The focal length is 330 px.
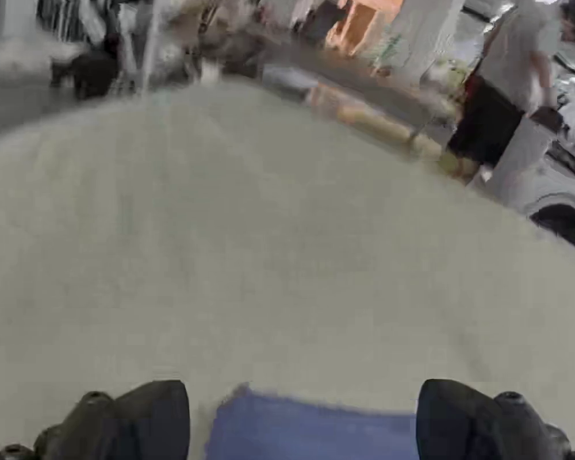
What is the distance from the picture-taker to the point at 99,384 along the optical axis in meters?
0.20

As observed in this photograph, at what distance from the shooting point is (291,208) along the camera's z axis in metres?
0.46

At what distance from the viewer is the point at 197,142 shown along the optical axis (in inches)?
21.32

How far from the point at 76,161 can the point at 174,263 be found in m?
0.24

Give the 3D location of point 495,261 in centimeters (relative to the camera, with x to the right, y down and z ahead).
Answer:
(40.6, 6.0, 55.3)

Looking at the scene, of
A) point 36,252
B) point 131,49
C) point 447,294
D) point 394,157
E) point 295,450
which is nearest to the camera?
point 295,450

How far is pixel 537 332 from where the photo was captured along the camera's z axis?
0.40m

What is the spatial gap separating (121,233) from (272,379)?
22.2 cm

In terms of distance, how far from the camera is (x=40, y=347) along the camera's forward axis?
207 millimetres

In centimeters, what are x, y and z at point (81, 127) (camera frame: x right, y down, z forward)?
(-35.8, -17.8, 48.0)

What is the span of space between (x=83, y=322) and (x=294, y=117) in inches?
29.78

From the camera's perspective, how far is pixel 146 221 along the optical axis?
0.35m

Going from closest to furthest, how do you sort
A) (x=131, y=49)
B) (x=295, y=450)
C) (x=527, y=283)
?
(x=295, y=450)
(x=527, y=283)
(x=131, y=49)

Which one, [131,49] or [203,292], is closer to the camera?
[203,292]

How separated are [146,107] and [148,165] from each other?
0.820 feet

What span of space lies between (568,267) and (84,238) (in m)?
1.08

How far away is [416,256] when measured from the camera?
46.8cm

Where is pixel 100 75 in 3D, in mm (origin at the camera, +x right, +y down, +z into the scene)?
(-1315, -1084, 1895)

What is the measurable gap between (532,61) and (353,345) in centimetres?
191.5

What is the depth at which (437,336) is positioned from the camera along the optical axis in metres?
0.34

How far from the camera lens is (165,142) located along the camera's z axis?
1.679 ft

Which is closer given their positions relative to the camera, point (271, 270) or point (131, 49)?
point (271, 270)
